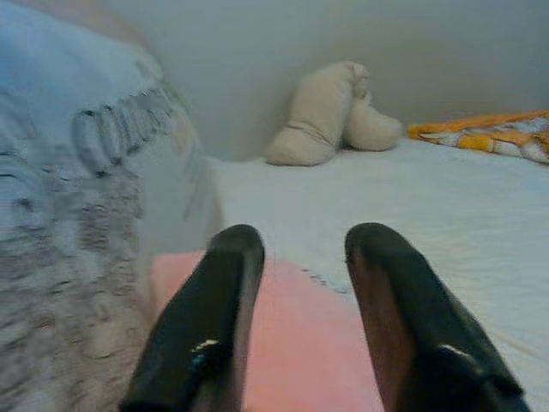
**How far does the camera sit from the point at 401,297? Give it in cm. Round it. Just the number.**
7

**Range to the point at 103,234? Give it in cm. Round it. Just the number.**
26

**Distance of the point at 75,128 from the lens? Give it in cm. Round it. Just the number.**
27

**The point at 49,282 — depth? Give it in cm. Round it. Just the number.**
19

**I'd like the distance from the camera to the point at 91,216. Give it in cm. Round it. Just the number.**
25

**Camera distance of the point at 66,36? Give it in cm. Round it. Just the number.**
34

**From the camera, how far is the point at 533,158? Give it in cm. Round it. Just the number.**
99

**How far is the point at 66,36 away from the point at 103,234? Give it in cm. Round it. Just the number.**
21

